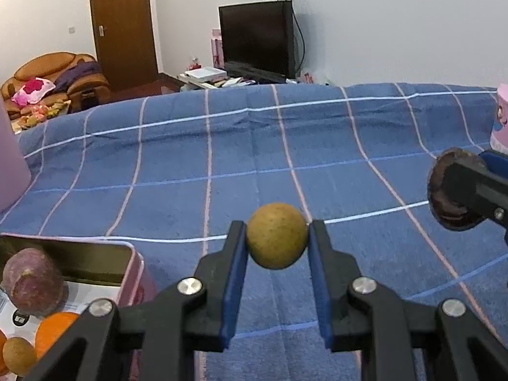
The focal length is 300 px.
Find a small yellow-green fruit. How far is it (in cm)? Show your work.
Pixel: (276, 226)
Endpoints: (277, 203), (277, 269)
Apparent size = 269 - 203 = 66 px
Actual size ≈ 2.5 cm
Distance from the camera = focal length · actual size / apparent size = 300 · 2.5 / 66 = 11.4 cm
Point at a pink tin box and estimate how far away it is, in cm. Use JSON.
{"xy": [95, 270], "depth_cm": 17.5}
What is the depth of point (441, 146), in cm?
35.1
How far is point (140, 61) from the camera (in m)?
3.80
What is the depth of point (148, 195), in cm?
28.4
